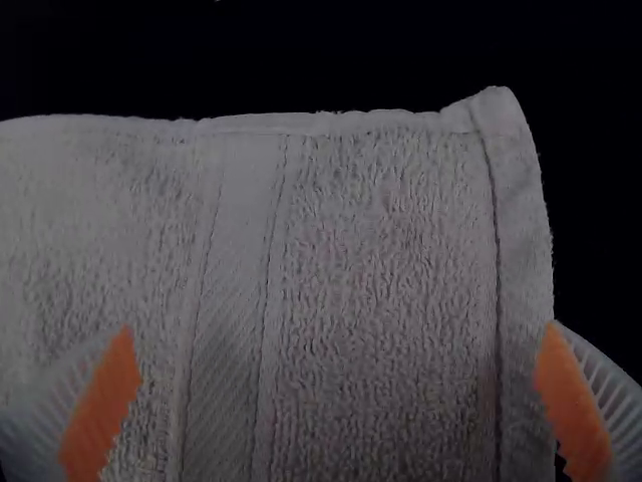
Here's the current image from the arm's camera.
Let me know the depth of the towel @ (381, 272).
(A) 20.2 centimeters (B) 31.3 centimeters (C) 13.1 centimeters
(C)
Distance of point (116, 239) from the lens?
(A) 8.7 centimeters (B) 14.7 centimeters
(B)
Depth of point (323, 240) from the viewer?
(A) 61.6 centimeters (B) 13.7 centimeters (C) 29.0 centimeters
(B)
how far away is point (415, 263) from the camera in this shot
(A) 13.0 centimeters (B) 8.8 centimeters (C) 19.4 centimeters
(A)
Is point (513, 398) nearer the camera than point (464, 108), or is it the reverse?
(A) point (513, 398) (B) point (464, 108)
(A)
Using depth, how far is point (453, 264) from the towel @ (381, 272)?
1.7 centimeters
